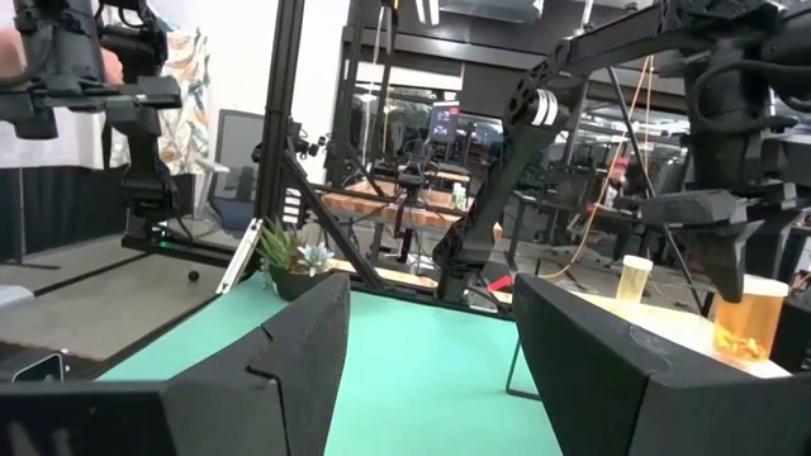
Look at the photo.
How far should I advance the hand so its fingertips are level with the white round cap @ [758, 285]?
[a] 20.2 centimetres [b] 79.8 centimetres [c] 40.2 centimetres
a
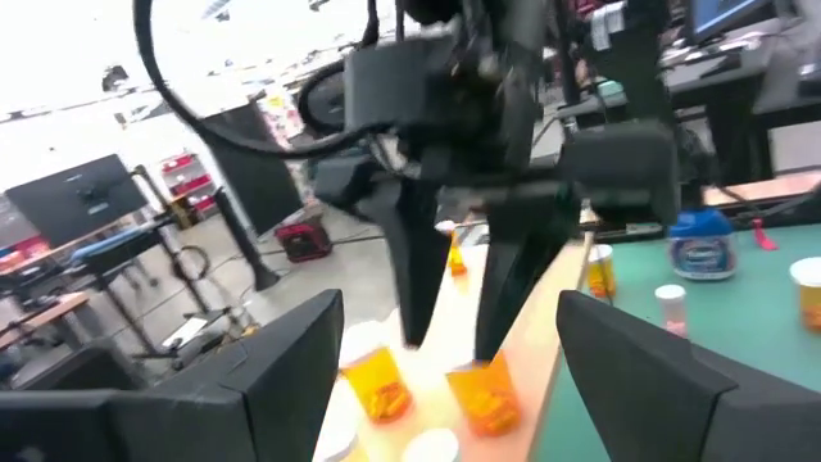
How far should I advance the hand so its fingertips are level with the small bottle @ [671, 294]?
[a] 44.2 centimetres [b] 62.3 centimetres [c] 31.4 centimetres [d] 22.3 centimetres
c
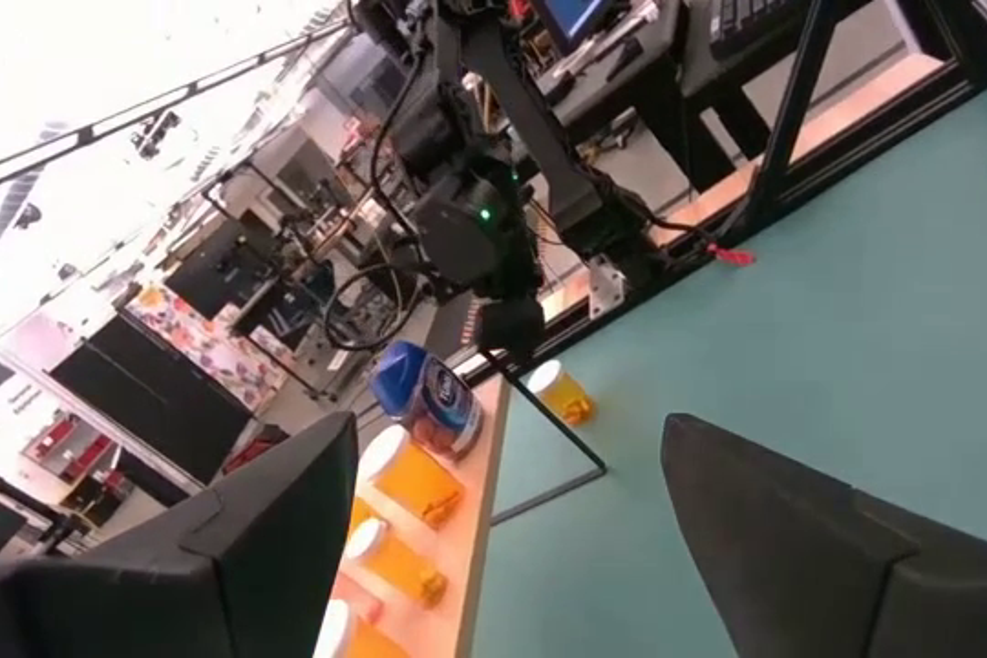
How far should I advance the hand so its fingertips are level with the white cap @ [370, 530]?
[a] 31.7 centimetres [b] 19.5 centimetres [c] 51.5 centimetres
b
